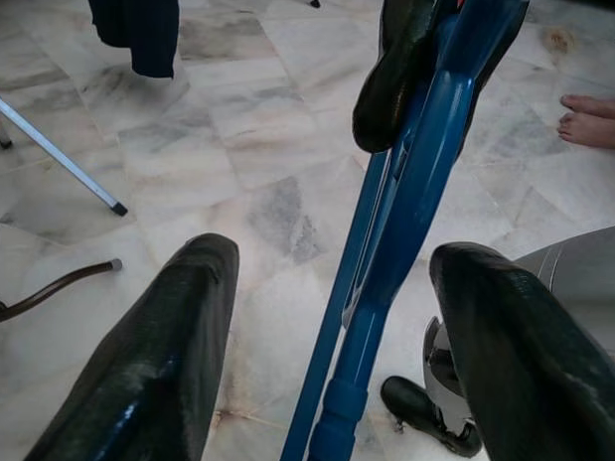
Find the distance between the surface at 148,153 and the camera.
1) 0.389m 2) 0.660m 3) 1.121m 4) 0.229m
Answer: 3
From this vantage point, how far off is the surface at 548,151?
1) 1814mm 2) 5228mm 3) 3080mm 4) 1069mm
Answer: 4
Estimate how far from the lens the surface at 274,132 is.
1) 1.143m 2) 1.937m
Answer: 1
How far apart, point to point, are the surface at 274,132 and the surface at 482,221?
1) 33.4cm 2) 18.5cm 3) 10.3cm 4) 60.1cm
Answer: 4
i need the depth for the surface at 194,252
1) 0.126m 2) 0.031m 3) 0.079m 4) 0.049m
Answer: 3
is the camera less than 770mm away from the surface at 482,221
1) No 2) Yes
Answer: 1
